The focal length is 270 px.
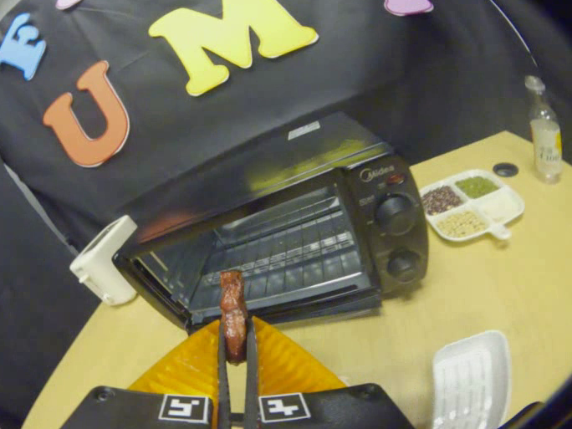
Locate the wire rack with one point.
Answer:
(281, 253)

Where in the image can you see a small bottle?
[546,132]

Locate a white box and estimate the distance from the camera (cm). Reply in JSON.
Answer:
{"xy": [103, 260], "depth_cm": 48.4}

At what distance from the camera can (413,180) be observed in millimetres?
214

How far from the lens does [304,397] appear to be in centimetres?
6.7

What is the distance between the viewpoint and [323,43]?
50.8 centimetres

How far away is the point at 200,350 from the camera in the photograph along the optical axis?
103 mm

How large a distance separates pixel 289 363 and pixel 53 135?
3.143 ft

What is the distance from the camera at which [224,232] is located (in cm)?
51.6

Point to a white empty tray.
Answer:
(469, 391)

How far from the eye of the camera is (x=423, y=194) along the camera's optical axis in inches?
17.76

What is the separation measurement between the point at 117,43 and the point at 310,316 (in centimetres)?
86.7

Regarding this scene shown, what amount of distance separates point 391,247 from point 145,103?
67.8 cm

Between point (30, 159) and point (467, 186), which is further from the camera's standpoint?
point (30, 159)

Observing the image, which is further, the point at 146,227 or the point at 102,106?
the point at 102,106

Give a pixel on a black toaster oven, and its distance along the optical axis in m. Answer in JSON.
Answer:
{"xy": [356, 220], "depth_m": 0.237}

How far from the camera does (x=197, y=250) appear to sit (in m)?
0.43

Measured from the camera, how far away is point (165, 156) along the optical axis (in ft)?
2.11

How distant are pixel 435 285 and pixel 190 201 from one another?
1.122ft

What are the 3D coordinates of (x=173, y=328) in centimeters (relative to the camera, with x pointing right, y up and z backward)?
(-18.5, -22.8, -39.6)

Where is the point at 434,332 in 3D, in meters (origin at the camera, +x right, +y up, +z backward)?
(0.174, -0.147, -0.238)

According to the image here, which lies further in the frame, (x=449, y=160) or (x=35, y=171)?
(x=35, y=171)

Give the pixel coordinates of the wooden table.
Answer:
[532,287]
